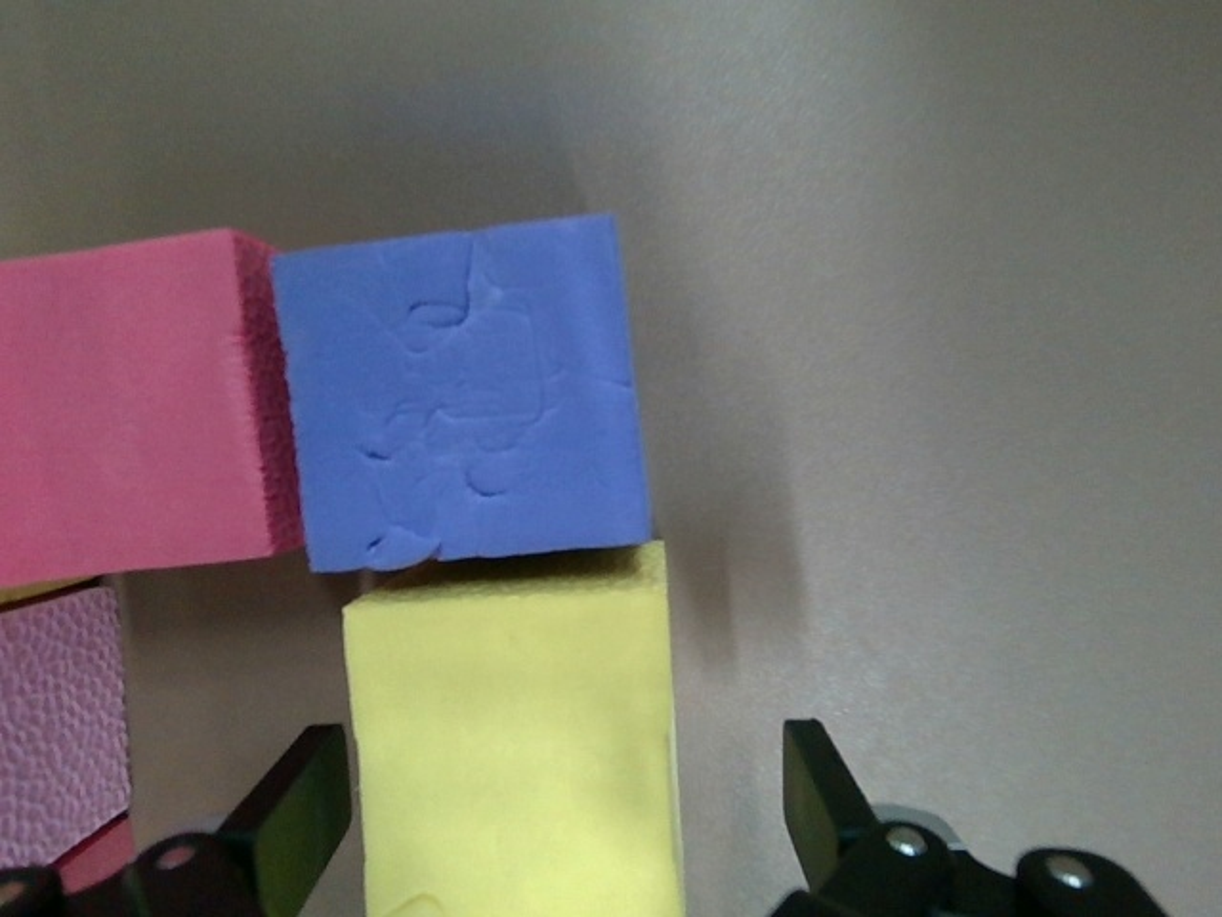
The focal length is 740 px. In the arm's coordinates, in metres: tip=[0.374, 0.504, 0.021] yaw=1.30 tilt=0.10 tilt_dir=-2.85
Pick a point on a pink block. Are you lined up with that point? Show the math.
Pink block: at (58, 726)
Where the gripper would land: (566, 730)
Error right in the image ~ -0.124 m
Error up in the image ~ -0.002 m
Image right, in the arm's axes = (cos(yaw), sin(yaw)) = (cos(1.30), sin(1.30)) = (0.267, 0.964)
Image up, in the arm's axes = (-sin(yaw), cos(yaw)) = (-0.964, 0.267)
Move = error right * image right + error up * image up = -0.124 * (0.267, 0.964) + (-0.002) * (-0.964, 0.267) = (-0.031, -0.120) m
Target = tip + move = (0.374, 0.504) + (-0.031, -0.120) = (0.343, 0.384) m
Distance to move = sqrt((-0.031)**2 + (-0.120)**2) = 0.124 m
Lined up (within 0.02 m)? 0.124 >= 0.02, so no
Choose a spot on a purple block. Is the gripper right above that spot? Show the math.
Purple block: at (461, 392)
Where the gripper would land: (566, 730)
Error right in the image ~ -0.014 m
Error up in the image ~ 0.074 m
Image right, in the arm's axes = (cos(yaw), sin(yaw)) = (cos(1.30), sin(1.30)) = (0.267, 0.964)
Image up, in the arm's axes = (-sin(yaw), cos(yaw)) = (-0.964, 0.267)
Move = error right * image right + error up * image up = -0.014 * (0.267, 0.964) + 0.074 * (-0.964, 0.267) = (-0.075, 0.006) m
Target = tip + move = (0.374, 0.504) + (-0.075, 0.006) = (0.299, 0.510) m
Distance to move = sqrt((-0.075)**2 + 0.006**2) = 0.075 m
Lined up (within 0.02 m)? 0.075 >= 0.02, so no
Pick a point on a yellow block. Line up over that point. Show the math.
Yellow block: at (516, 738)
Where the gripper would land: (566, 730)
Error right in the image ~ -0.006 m
Error up in the image ~ 0.011 m
Image right, in the arm's axes = (cos(yaw), sin(yaw)) = (cos(1.30), sin(1.30)) = (0.267, 0.964)
Image up, in the arm's axes = (-sin(yaw), cos(yaw)) = (-0.964, 0.267)
Move = error right * image right + error up * image up = -0.006 * (0.267, 0.964) + 0.011 * (-0.964, 0.267) = (-0.012, -0.003) m
Target = tip + move = (0.374, 0.504) + (-0.012, -0.003) = (0.362, 0.501) m
Distance to move = sqrt((-0.012)**2 + (-0.003)**2) = 0.012 m
Lined up to begin with (within 0.02 m)? 0.012 < 0.02, so yes
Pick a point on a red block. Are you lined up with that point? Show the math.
Red block: at (126, 432)
Where the gripper would land: (566, 730)
Error right in the image ~ -0.077 m
Error up in the image ~ 0.068 m
Image right, in the arm's axes = (cos(yaw), sin(yaw)) = (cos(1.30), sin(1.30)) = (0.267, 0.964)
Image up, in the arm's axes = (-sin(yaw), cos(yaw)) = (-0.964, 0.267)
Move = error right * image right + error up * image up = -0.077 * (0.267, 0.964) + 0.068 * (-0.964, 0.267) = (-0.086, -0.056) m
Target = tip + move = (0.374, 0.504) + (-0.086, -0.056) = (0.288, 0.448) m
Distance to move = sqrt((-0.086)**2 + (-0.056)**2) = 0.103 m
Lined up (within 0.02 m)? 0.103 >= 0.02, so no
